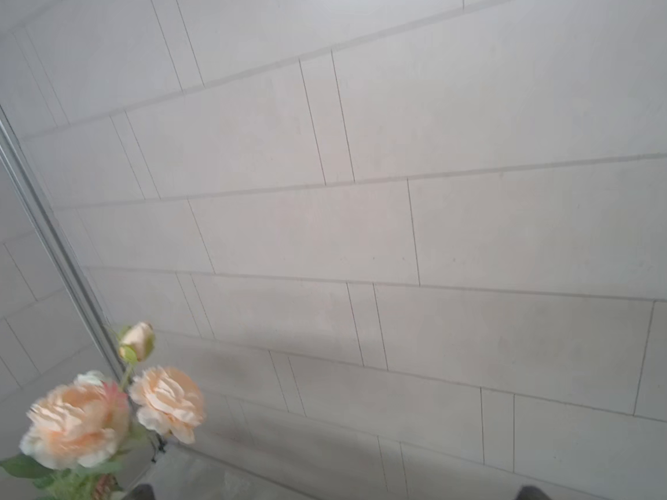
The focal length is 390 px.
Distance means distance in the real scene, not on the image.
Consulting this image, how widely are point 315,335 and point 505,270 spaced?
283 millimetres

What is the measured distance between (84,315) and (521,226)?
2.823 feet

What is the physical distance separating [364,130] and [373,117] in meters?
0.015

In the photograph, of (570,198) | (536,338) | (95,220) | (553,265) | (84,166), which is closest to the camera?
(570,198)

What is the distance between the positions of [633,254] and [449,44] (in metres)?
0.234

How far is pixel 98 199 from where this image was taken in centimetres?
69.4

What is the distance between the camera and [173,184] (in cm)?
57.8

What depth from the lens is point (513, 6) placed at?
306 millimetres

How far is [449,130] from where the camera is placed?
0.369m

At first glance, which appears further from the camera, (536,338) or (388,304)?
(388,304)

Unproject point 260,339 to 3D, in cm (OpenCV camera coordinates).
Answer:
(-12.0, 13.9, 63.2)

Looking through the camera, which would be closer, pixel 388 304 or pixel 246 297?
pixel 388 304

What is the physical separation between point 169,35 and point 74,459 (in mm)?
419

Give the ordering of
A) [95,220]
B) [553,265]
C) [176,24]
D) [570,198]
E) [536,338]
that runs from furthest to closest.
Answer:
[95,220] → [176,24] → [536,338] → [553,265] → [570,198]

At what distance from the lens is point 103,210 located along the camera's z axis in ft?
2.300

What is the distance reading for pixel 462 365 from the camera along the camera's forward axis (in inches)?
18.41

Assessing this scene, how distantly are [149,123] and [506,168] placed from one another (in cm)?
45.9

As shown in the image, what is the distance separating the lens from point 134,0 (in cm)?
46.5

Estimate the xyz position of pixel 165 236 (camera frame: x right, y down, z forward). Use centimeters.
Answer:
(-27.4, -1.8, 64.1)

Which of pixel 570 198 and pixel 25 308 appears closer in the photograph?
pixel 570 198

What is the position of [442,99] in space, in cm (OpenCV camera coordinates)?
(9.9, -12.6, 36.1)

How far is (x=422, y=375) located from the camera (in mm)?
502

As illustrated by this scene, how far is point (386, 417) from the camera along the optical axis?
1.855ft
